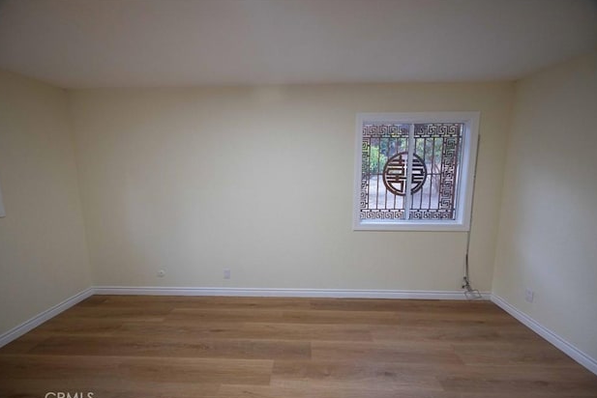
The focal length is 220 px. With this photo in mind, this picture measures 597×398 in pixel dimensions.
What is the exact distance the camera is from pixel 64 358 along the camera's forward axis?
1734 mm

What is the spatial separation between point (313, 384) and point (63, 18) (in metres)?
2.75

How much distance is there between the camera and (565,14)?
124 centimetres

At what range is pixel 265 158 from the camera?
7.93ft

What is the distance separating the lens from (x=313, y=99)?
231cm

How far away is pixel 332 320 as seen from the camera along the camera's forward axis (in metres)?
2.17

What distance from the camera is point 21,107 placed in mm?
2006

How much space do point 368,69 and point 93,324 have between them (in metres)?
3.53

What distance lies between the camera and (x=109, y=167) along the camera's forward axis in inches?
97.4

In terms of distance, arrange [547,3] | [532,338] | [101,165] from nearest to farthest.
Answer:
[547,3] → [532,338] → [101,165]

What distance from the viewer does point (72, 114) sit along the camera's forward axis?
7.90 feet

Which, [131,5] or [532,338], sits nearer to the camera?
[131,5]

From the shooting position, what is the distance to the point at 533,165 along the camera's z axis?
2.01 meters

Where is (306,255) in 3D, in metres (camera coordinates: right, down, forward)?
(0.09, 0.66, 2.54)

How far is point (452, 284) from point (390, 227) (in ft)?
3.25

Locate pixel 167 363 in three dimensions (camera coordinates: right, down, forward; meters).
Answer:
(-1.00, 1.26, 1.67)

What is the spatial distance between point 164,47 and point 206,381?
239 centimetres

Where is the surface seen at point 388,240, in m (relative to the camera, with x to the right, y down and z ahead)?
(1.03, 0.47, 2.47)

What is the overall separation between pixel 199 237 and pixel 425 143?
109 inches

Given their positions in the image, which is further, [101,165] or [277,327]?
[101,165]

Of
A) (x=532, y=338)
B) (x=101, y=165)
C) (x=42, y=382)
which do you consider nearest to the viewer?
(x=42, y=382)

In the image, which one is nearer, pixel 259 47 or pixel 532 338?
pixel 259 47

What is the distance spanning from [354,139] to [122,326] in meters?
2.96
